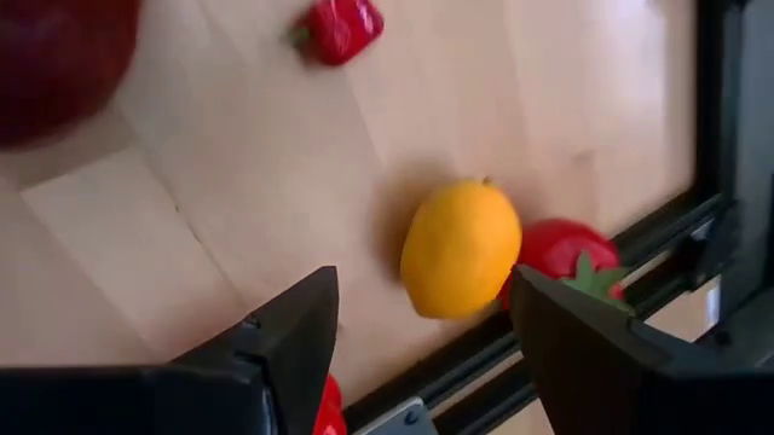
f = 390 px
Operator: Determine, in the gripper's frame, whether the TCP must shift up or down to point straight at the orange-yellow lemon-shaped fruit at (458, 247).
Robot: down
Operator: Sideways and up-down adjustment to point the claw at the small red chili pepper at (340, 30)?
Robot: left: 30 millimeters, then up: 71 millimeters
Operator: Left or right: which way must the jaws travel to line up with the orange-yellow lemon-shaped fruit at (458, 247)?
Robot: right
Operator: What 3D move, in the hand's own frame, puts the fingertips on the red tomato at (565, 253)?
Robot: right: 88 millimeters, then down: 39 millimeters, then forward: 101 millimeters
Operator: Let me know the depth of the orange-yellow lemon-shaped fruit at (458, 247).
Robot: 190 millimeters
